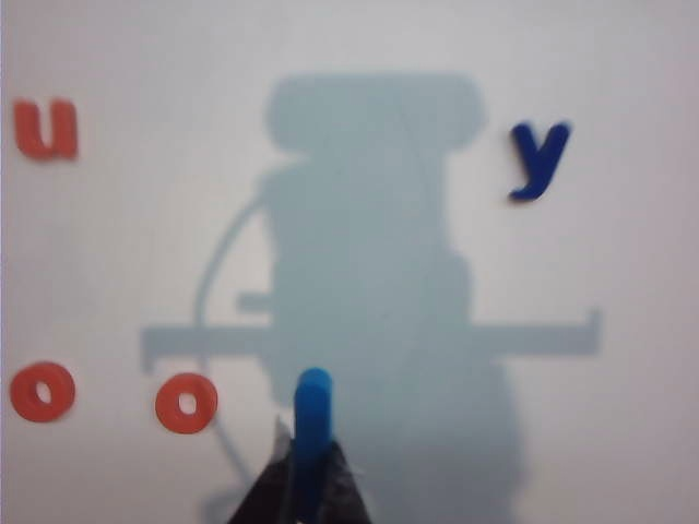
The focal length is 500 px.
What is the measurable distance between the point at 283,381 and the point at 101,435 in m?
0.08

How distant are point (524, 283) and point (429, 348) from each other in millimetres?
49

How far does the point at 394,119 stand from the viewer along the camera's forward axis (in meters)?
0.21

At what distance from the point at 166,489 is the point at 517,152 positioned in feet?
0.68

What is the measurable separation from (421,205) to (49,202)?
0.15 meters

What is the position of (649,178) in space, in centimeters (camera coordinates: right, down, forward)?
(12.4, -3.5, 21.1)

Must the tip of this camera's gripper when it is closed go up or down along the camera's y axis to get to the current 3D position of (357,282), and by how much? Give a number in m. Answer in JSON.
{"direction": "up", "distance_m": 0.028}

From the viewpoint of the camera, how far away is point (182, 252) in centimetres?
21.0

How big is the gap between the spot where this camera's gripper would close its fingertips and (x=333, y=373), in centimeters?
11.9

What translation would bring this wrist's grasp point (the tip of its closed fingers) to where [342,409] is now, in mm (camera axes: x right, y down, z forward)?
(3, 28, 120)

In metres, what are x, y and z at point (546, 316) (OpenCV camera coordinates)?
(0.082, 0.024, 0.214)

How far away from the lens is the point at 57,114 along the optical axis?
20.1 cm

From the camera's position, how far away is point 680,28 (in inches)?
8.18

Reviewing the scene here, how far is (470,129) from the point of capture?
0.684 ft

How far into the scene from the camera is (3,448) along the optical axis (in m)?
0.21

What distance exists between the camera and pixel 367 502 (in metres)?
0.22

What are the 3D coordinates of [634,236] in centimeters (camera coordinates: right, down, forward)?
(11.8, -1.0, 21.2)

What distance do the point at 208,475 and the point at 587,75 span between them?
234 millimetres

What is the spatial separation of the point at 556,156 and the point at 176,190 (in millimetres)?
158

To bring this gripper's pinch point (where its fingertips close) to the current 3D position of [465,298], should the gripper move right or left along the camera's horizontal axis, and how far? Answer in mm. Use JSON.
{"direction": "right", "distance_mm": 56}

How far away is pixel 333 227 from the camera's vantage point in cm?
21.0

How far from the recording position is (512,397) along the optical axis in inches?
8.51
